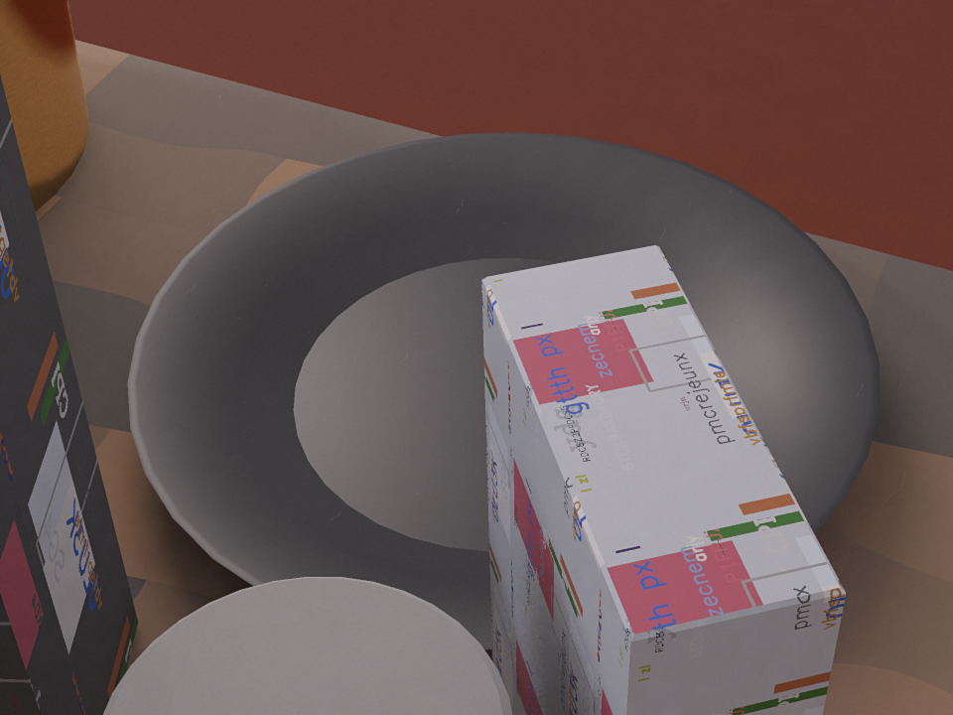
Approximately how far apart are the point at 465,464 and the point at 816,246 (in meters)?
0.15

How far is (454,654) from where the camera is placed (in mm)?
322

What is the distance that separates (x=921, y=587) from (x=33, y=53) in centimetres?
36.3

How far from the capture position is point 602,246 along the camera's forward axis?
623mm

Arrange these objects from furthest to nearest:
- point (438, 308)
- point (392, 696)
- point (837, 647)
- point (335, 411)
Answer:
point (438, 308) > point (335, 411) > point (837, 647) > point (392, 696)

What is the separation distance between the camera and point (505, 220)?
0.63 metres

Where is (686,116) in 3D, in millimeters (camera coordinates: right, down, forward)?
(258, -295, 2107)

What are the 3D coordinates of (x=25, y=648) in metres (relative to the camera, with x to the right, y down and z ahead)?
(-0.106, 0.069, 0.405)

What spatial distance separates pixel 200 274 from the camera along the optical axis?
1.955 feet

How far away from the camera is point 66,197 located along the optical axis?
0.66 meters

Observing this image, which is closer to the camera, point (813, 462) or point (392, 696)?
point (392, 696)

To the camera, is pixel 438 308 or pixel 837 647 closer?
pixel 837 647

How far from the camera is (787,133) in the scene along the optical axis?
2.08 metres

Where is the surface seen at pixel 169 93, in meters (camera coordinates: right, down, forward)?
(-0.128, -0.110, 0.714)

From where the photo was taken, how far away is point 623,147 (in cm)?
64.1

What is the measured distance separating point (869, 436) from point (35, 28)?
0.33 meters

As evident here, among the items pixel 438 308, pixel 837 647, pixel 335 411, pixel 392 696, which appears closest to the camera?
pixel 392 696

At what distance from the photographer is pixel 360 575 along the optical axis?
0.51 metres

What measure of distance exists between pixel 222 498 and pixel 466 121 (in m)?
1.62

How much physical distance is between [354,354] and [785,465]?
15.3 cm

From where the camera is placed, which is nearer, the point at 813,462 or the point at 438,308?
the point at 813,462

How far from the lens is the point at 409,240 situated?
62.7 centimetres

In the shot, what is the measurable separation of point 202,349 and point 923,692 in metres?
0.26
